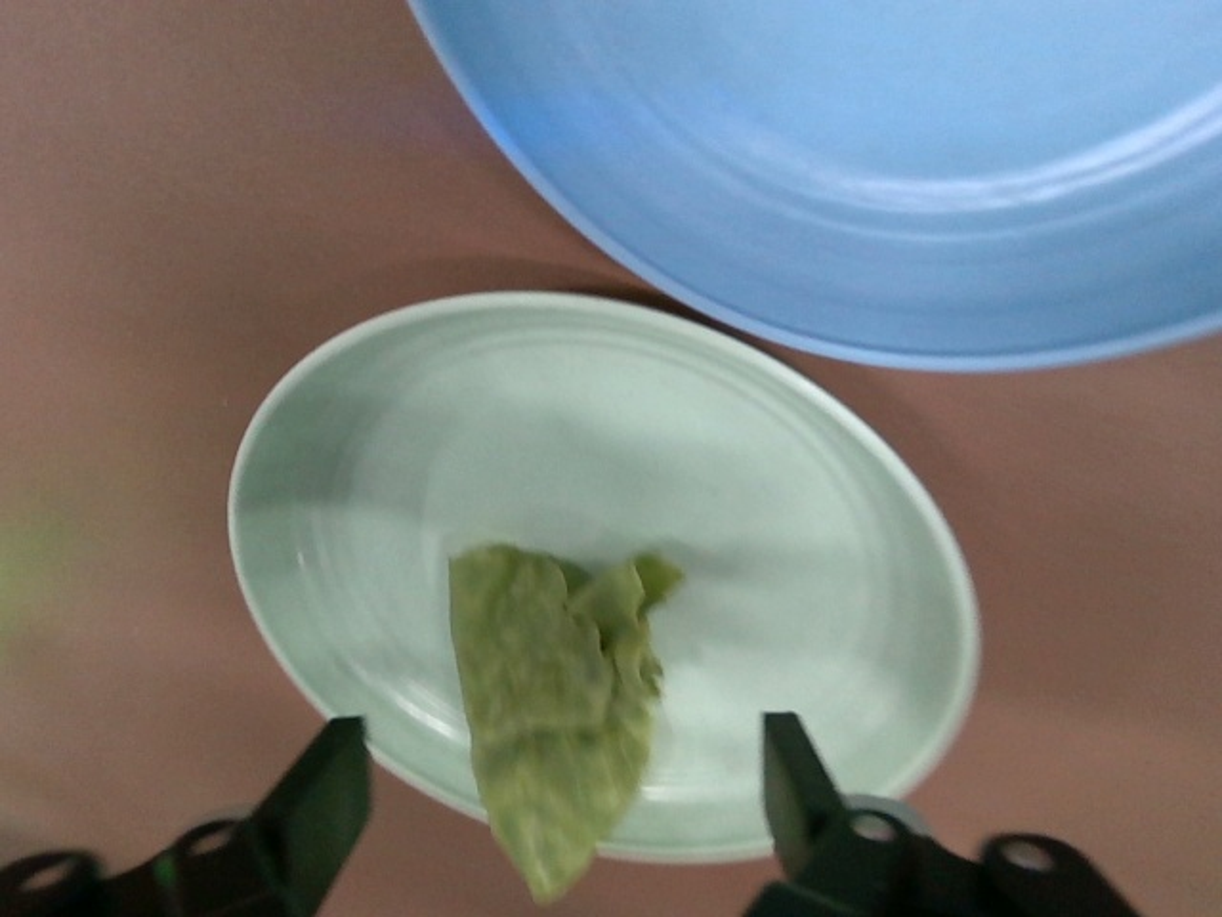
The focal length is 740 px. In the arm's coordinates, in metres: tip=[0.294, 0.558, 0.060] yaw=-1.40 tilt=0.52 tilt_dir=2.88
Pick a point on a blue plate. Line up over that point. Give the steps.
Blue plate: at (951, 182)
Going straight down, the gripper lands at: (613, 589)
Offset right in the picture ≈ 0.062 m
Offset up in the picture ≈ 0.109 m
Picture right, in the arm's axes = (cos(yaw), sin(yaw)) = (cos(-1.40), sin(-1.40)) = (0.170, -0.985)
Picture up, in the arm's axes = (-sin(yaw), cos(yaw)) = (0.985, 0.170)
Move = offset right × picture right + offset up × picture up = 0.062 × (0.170, -0.985) + 0.109 × (0.985, 0.170) = (0.118, -0.043) m
Target = tip + move = (0.294, 0.558) + (0.118, -0.043) = (0.412, 0.515) m
Length of the move = √(0.118² + (-0.043)²) = 0.126 m
Lined up before the move (within 0.02 m)? 0.126 ≥ 0.02, so no
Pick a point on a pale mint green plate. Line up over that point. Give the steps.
Pale mint green plate: at (596, 430)
Going straight down, the gripper lands at: (613, 589)
Offset right in the picture ≈ -0.006 m
Offset up in the picture ≈ 0.046 m
Picture right, in the arm's axes = (cos(yaw), sin(yaw)) = (cos(-1.40), sin(-1.40)) = (0.170, -0.985)
Picture up, in the arm's axes = (-sin(yaw), cos(yaw)) = (0.985, 0.170)
Move = offset right × picture right + offset up × picture up = -0.006 × (0.170, -0.985) + 0.046 × (0.985, 0.170) = (0.044, 0.014) m
Target = tip + move = (0.294, 0.558) + (0.044, 0.014) = (0.338, 0.572) m
Length of the move = √(0.044² + 0.014²) = 0.046 m
Lined up before the move (within 0.02 m)? 0.046 ≥ 0.02, so no
